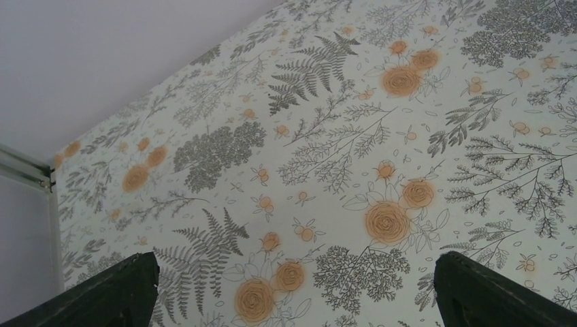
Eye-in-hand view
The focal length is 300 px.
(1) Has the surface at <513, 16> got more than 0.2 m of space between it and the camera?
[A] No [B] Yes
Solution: B
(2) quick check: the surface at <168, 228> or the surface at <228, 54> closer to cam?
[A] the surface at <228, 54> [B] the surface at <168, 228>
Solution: B
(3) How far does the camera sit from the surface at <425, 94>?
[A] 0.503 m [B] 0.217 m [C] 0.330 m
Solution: C
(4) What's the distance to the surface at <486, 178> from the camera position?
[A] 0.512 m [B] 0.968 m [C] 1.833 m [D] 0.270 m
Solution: D
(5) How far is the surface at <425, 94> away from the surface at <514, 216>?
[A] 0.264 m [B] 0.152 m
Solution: B
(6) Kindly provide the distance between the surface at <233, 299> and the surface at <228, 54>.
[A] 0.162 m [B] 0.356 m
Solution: B
